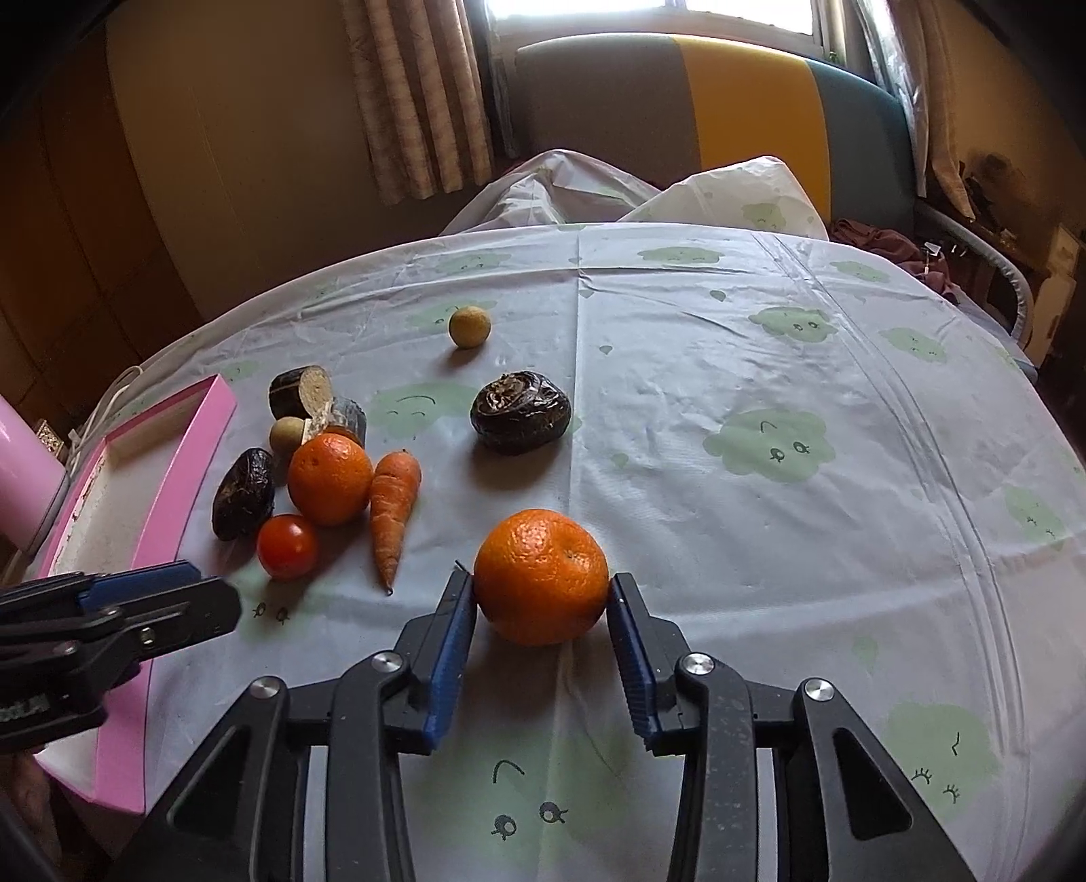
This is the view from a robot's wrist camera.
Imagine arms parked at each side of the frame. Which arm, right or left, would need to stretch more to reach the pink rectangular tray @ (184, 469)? right
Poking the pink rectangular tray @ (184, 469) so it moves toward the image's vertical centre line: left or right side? left
